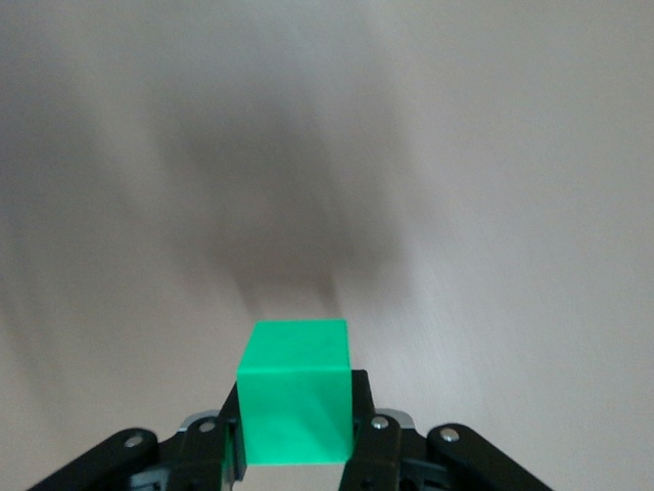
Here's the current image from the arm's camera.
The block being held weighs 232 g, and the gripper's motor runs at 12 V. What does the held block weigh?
The held block weighs 232 g.
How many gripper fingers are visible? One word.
Two
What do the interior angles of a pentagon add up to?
The interior angles of a pentagon add up to 540 degrees.
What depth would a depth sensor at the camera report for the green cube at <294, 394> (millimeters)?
Looks like 119 mm.
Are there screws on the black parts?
Yes, several silver ones.
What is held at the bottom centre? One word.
Cube
